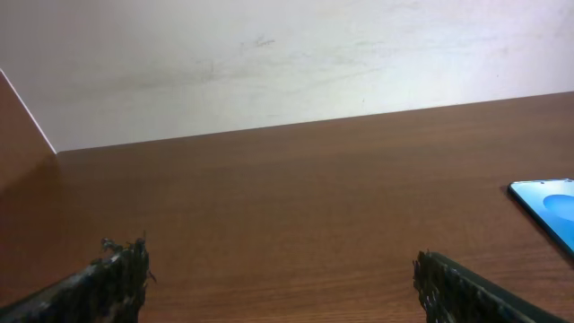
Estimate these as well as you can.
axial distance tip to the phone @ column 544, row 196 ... 0.213 meters.
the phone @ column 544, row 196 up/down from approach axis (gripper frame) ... Down: 0.112 meters.
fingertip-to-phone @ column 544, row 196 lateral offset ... Right: 0.299 meters.
